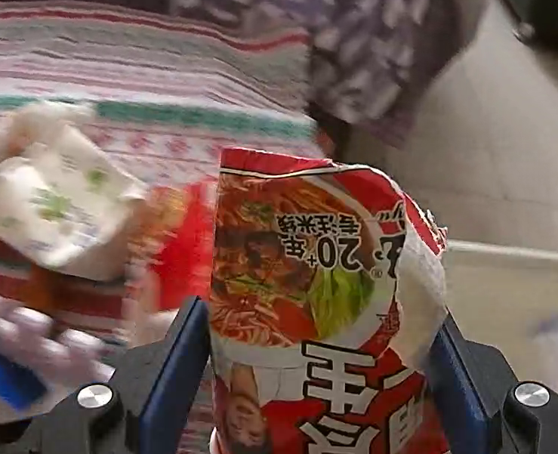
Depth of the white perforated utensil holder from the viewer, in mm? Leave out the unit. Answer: Not in view
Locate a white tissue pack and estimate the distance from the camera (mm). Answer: (x=57, y=205), 236 mm
